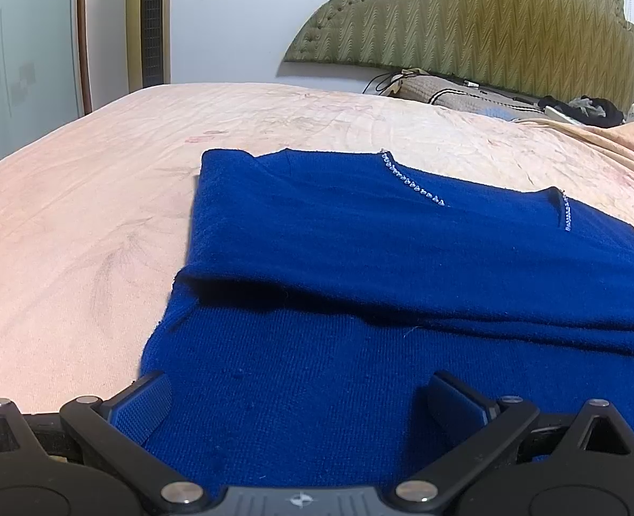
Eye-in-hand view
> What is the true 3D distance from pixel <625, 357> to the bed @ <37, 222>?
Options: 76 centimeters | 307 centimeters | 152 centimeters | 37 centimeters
37 centimeters
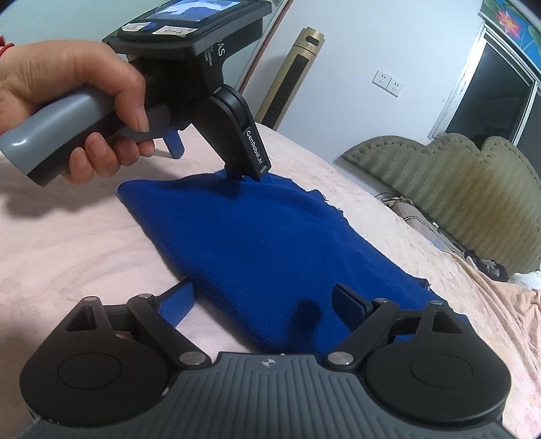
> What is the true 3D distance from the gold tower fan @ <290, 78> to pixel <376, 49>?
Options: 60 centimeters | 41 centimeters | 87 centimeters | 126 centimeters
60 centimeters
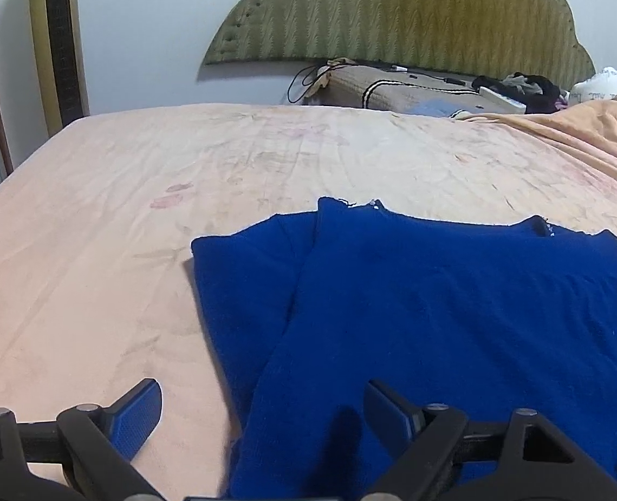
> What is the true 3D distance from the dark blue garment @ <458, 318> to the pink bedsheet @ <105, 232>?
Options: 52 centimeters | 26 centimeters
26 centimeters
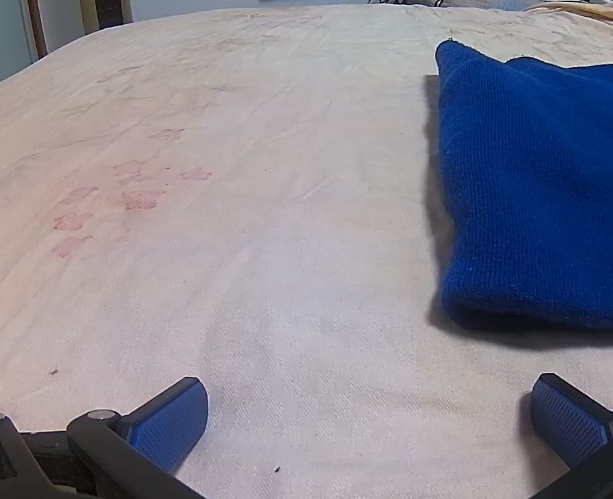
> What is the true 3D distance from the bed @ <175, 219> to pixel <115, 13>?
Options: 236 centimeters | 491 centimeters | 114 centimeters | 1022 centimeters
114 centimeters
